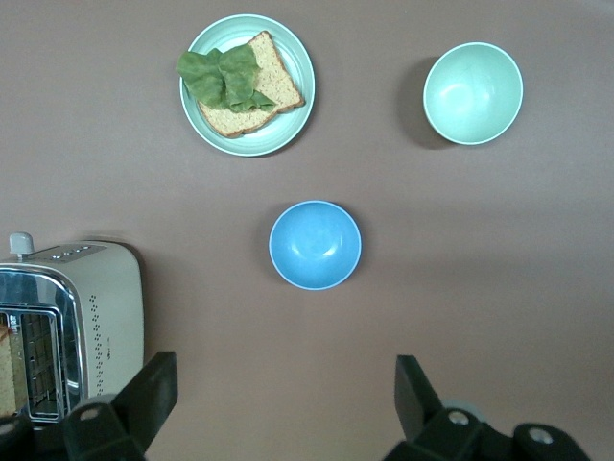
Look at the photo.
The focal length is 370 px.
| fingertip approach offset of the blue bowl at column 314, row 242 (centimetres) | 44 |
| gripper line to the blue bowl at column 314, row 242, vertical (wrist cam) (centimetres; positive means up) | +1 |
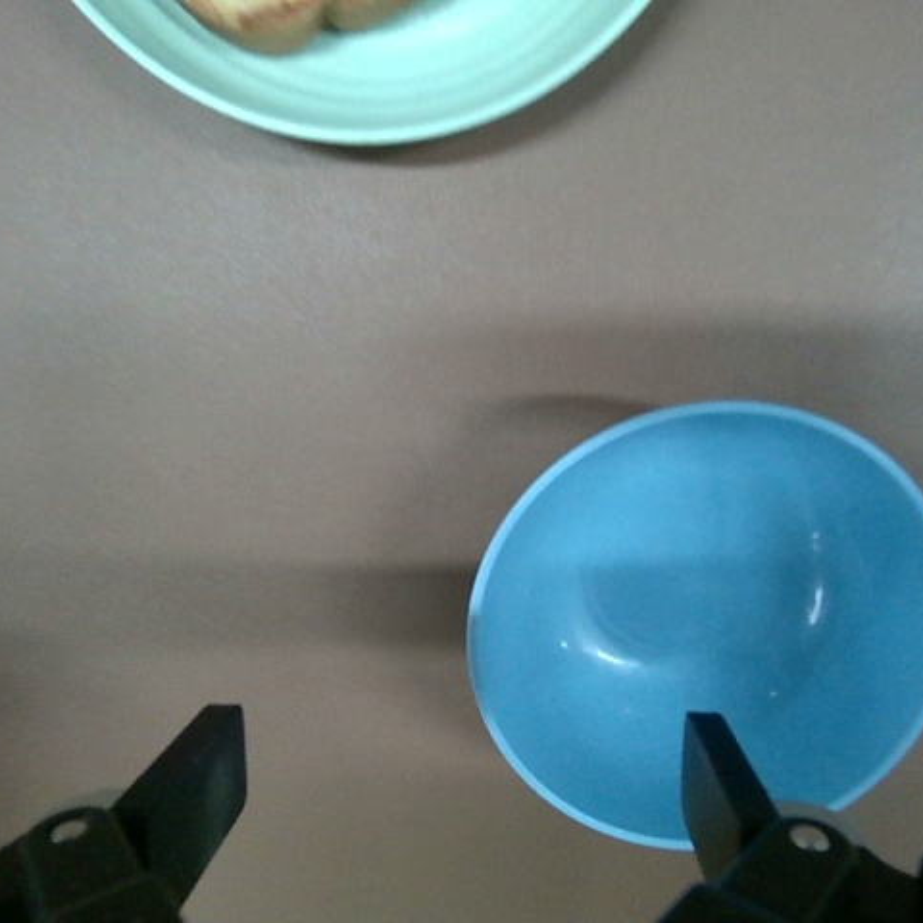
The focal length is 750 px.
| fingertip approach offset of the blue bowl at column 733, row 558 (centimetres) | 9 |
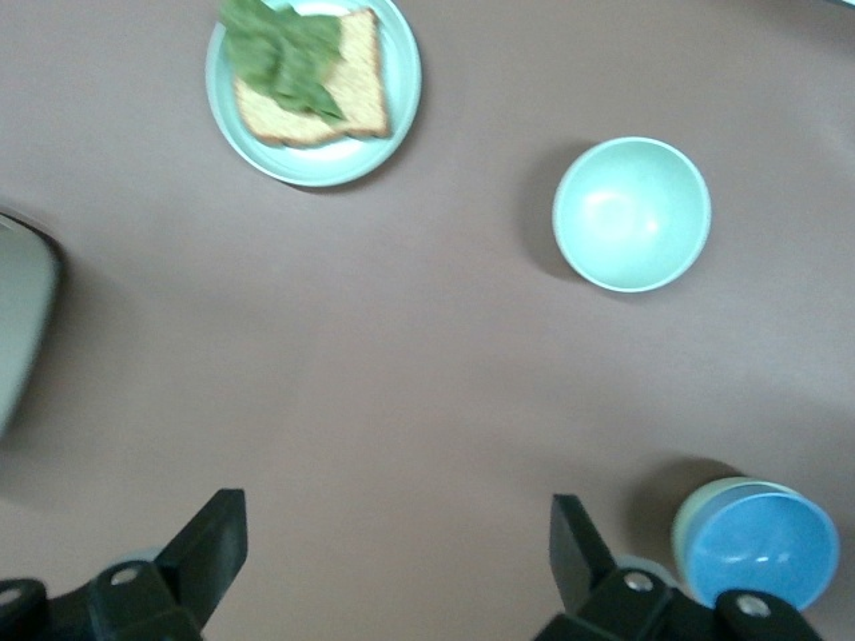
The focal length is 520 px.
| fingertip approach offset of the blue bowl at column 631, row 212 (centimetres) | 35 |
